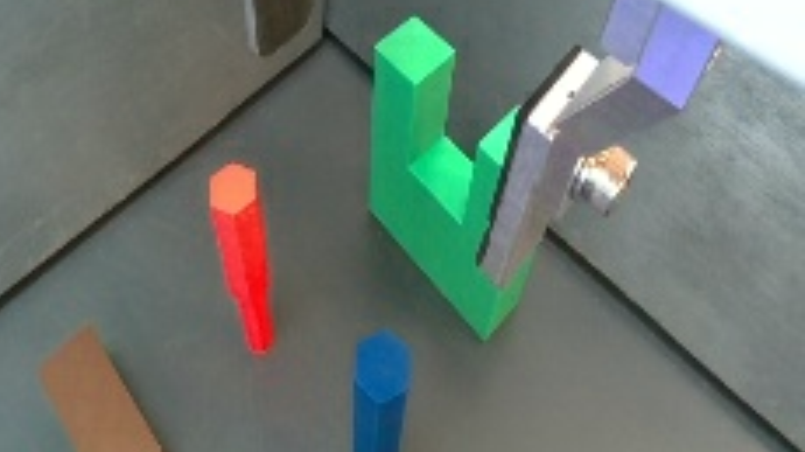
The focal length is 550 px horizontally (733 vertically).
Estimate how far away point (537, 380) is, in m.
0.306
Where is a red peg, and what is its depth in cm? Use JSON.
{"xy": [246, 257], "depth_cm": 25.2}
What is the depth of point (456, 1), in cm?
37.9
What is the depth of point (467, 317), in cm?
32.0
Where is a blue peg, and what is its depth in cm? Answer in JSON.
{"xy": [376, 418], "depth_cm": 20.1}
